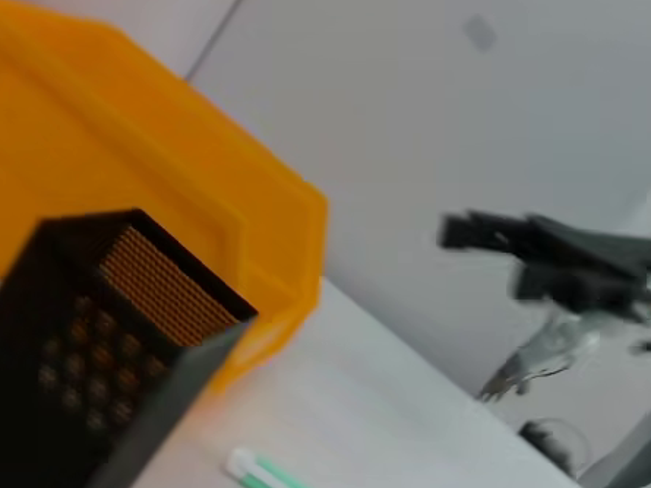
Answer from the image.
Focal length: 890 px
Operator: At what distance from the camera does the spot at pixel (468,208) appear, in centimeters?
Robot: approx. 80.1 cm
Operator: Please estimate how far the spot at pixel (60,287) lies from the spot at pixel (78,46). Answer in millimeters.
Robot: approx. 259 mm
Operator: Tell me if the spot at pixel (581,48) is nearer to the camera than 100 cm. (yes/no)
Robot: yes
